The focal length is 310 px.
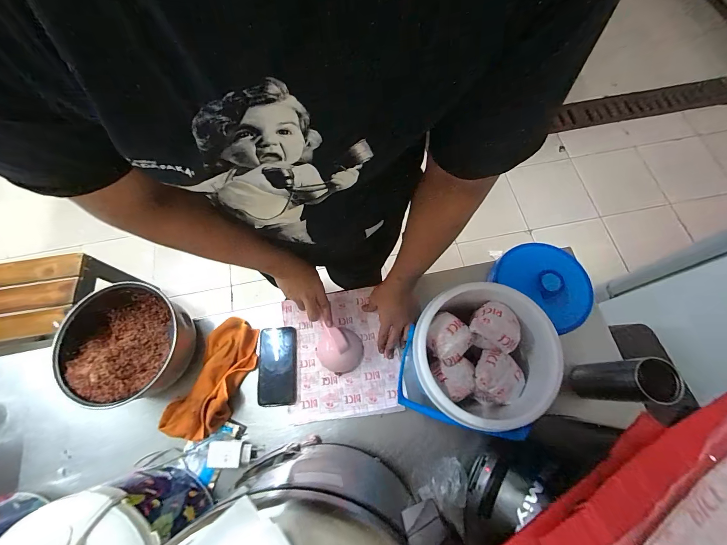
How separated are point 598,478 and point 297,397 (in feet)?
1.762

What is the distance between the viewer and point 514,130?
342 mm

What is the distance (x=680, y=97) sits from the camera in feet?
5.586

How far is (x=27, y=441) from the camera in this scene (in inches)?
24.84

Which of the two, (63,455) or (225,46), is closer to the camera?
(225,46)

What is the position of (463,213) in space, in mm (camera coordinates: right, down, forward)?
(143, -84, 444)

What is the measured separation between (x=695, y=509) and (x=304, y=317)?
0.627m

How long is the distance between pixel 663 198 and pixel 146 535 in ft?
7.916

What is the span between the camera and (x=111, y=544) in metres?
0.407

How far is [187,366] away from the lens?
0.665 metres

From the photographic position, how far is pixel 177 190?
41.5 cm

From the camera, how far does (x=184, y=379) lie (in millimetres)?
655

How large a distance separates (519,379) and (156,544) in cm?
58.2

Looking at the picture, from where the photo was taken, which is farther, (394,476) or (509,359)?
(394,476)

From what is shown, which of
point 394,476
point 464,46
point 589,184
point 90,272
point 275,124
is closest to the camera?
point 275,124

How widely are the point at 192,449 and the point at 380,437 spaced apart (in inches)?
15.07

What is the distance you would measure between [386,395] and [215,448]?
0.356m

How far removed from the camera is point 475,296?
0.549m

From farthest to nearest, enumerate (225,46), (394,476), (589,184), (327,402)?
(589,184)
(327,402)
(394,476)
(225,46)

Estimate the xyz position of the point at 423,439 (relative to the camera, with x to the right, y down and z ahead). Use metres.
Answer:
(0.125, 0.349, 0.647)

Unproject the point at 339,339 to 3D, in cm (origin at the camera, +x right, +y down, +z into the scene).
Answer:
(-5.0, 14.0, 64.6)

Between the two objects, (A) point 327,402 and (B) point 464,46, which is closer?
(B) point 464,46

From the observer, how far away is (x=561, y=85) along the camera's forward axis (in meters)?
0.295
